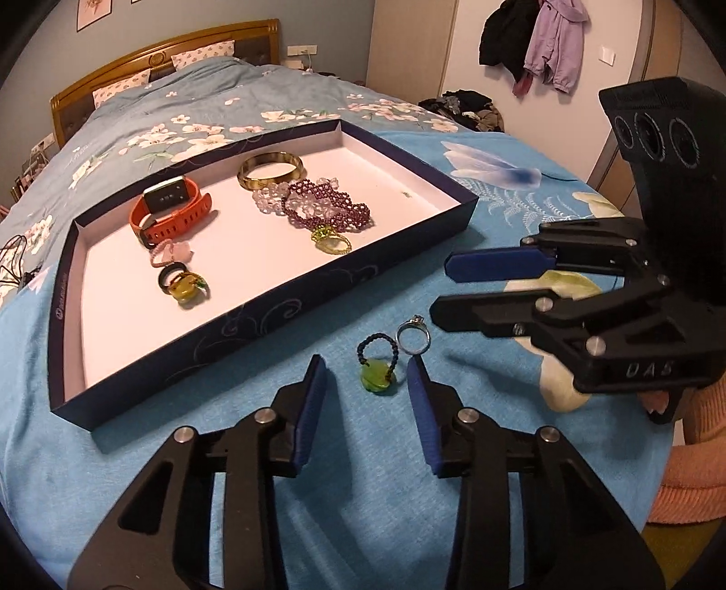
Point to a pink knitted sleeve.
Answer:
(694, 454)

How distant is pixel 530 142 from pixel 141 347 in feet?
5.867

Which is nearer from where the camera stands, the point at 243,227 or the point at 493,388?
the point at 493,388

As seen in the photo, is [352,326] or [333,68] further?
[333,68]

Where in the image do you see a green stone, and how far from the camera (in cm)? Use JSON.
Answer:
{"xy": [377, 368], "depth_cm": 12.5}

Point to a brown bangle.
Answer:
(272,171)

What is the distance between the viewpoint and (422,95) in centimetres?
169.6

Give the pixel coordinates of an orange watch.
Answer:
[169,213]

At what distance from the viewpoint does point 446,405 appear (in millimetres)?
84

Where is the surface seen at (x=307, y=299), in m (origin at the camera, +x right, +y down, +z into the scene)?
(-0.029, 0.003, 0.137)

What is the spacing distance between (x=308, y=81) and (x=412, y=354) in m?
1.293

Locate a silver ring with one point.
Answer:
(413, 338)

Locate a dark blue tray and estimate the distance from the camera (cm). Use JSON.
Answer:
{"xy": [290, 297], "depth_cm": 12.6}

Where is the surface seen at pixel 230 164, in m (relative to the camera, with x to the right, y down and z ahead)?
(-0.128, -0.121, 0.221)

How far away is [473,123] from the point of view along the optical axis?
1.263 meters

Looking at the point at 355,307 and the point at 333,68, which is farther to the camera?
the point at 333,68

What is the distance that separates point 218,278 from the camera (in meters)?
0.152

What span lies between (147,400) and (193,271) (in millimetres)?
86

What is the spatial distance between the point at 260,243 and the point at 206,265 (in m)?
0.039

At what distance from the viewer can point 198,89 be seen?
37.82 inches

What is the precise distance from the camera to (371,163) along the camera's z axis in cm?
26.0

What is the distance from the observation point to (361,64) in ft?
6.322

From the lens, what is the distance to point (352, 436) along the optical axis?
110 millimetres
